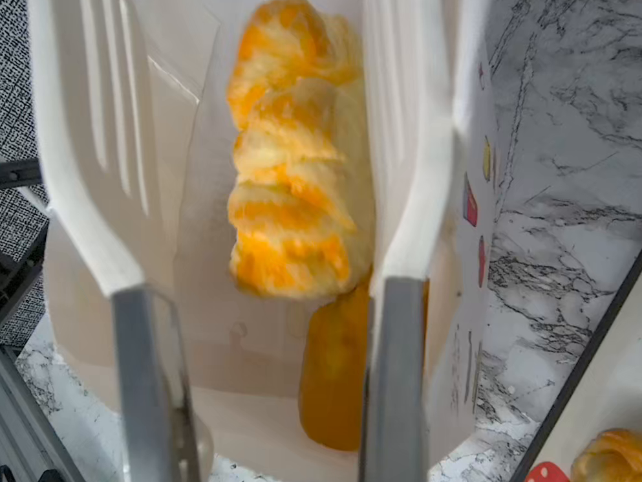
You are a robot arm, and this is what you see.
> Guess how far pixel (570, 164) is from the lens. Roughly is fine.
14 inches.
> What is the direct line distance between pixel (600, 369) and pixel (591, 468)? Roughly is fine.
3 inches.
> Work out how far pixel (554, 457) is from pixel (573, 100). Roughly is fine.
10 inches.
